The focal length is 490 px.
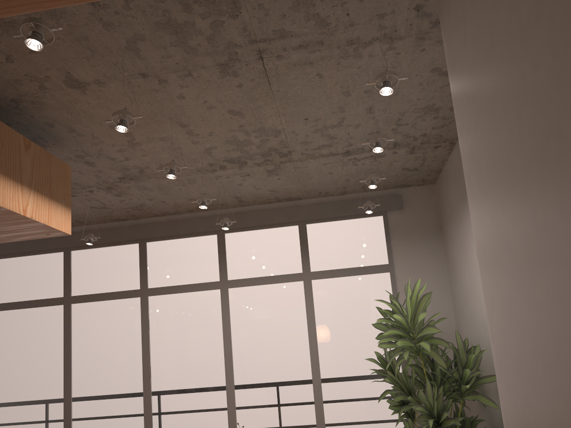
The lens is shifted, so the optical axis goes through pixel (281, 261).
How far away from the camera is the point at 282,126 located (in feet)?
13.3

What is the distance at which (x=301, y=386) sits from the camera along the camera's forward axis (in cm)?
567

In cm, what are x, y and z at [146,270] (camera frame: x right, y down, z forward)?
(-170, 11, 616)

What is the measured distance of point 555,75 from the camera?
1057mm

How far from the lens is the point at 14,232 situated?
3714 millimetres

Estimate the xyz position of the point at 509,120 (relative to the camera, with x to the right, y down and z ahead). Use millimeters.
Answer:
(624, -386, 1347)

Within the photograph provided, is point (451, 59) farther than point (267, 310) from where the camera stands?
No

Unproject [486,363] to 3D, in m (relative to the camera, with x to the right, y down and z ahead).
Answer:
(1.85, 0.92, 4.46)

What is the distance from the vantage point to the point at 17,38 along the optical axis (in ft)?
8.97

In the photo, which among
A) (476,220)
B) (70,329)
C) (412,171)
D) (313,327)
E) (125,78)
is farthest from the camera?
(70,329)

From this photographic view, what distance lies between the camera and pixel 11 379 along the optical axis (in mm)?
6163

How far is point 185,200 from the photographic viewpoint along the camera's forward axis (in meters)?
5.74

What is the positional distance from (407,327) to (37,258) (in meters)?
4.85

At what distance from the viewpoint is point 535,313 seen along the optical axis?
1309 millimetres

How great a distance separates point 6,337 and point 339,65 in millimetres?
5423

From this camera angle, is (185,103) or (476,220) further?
(185,103)

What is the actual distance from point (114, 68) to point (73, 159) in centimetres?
154

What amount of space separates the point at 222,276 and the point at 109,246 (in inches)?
60.9

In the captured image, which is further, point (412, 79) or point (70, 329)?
point (70, 329)

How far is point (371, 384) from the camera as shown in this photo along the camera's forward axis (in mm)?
5573

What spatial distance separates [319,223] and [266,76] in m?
2.83

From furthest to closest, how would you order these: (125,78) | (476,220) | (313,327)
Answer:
(313,327) > (125,78) > (476,220)

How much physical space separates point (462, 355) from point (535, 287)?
9.06 ft
